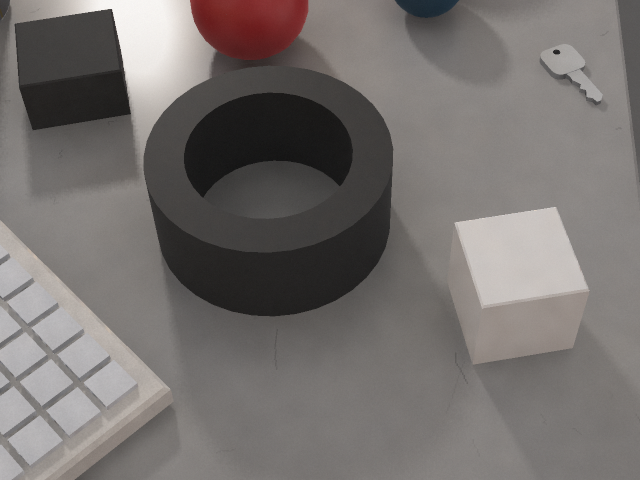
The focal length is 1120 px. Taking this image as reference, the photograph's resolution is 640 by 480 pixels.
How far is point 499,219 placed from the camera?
1.584 ft

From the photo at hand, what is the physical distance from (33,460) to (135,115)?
207mm

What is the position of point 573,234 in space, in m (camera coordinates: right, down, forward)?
(0.120, -0.003, 0.534)

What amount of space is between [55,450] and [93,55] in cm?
21.2

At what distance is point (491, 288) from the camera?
461mm

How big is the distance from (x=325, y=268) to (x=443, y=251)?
0.069 metres

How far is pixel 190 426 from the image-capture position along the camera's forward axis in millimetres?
476

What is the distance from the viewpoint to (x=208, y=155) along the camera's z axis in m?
0.540

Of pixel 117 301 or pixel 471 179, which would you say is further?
pixel 471 179

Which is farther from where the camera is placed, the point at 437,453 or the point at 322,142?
the point at 322,142

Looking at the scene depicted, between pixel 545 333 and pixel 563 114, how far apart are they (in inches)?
5.87

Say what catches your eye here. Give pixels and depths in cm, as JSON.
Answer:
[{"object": "cube", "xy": [516, 285], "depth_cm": 46.2}, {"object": "key", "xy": [570, 69], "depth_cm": 59.7}]

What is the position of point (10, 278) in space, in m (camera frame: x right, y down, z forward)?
(-0.139, 0.017, 0.504)

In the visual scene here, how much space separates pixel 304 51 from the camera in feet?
2.017

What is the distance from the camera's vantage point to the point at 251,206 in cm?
54.9

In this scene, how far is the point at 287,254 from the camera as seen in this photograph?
47.4 centimetres

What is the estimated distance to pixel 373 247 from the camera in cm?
51.1

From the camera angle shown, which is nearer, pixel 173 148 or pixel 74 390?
pixel 74 390
